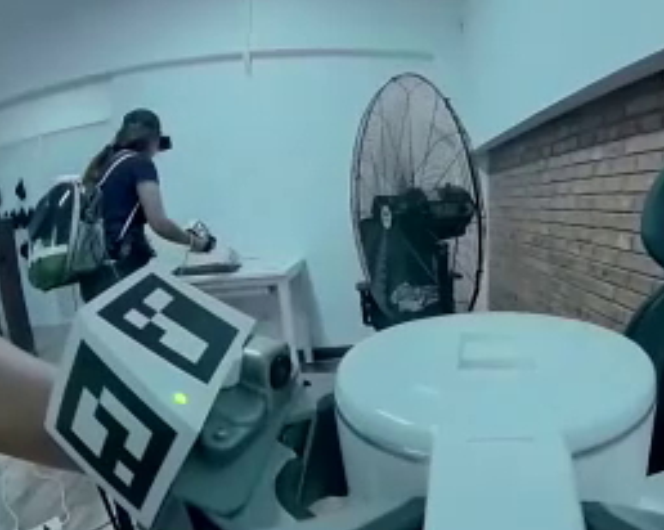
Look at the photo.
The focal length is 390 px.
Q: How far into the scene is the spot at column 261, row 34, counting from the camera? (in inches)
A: 104.7 in.
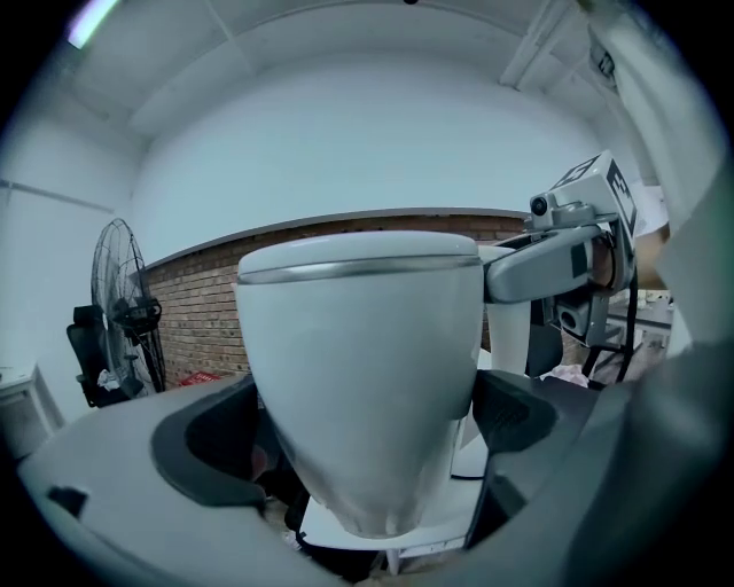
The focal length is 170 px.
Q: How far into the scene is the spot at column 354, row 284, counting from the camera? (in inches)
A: 2.6 in.
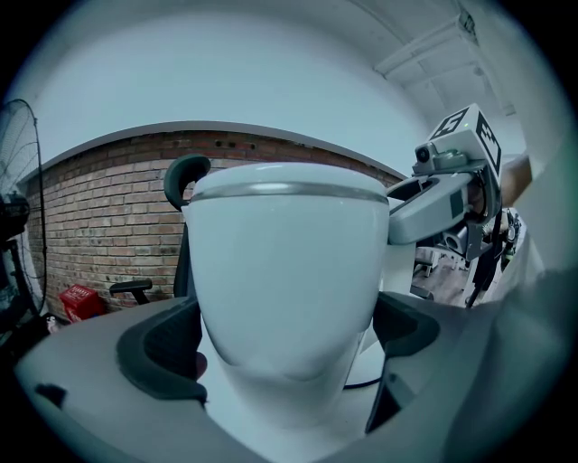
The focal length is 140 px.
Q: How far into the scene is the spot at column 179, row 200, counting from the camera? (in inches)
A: 10.6 in.
